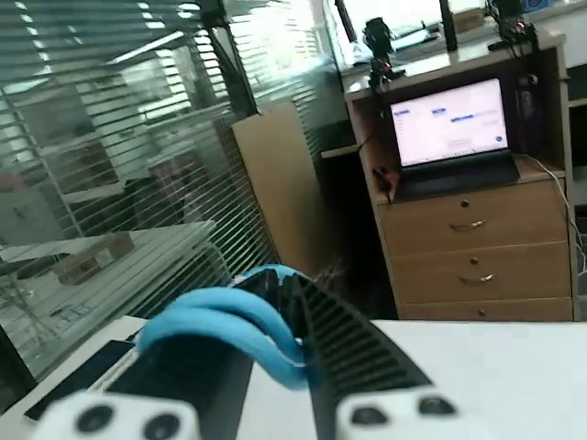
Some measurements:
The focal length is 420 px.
Input: Of the spot at (143, 52) and the spot at (65, 233), which lies nearer to the camera?
Output: spot at (65, 233)
Input: quick check: the spot at (60, 257) or the spot at (381, 207) closer to cam?
Output: spot at (60, 257)
Input: Is the gap between the camera and the spot at (277, 121) smaller than 0.5 m? Return a boolean.
Output: False
Input: the depth at the spot at (322, 223) (metres)? A rough figure will do. Just the number.
Output: 1.5
Input: Distance from the spot at (381, 207) to the spot at (277, 121) (metres)? A rough figure will do. Just the number.
Output: 0.4
Input: Estimate, in the real 3D scene, the distance from the spot at (143, 52) to the spot at (409, 212). Give it in metres. A rough figure will do. Just the number.
Output: 0.8
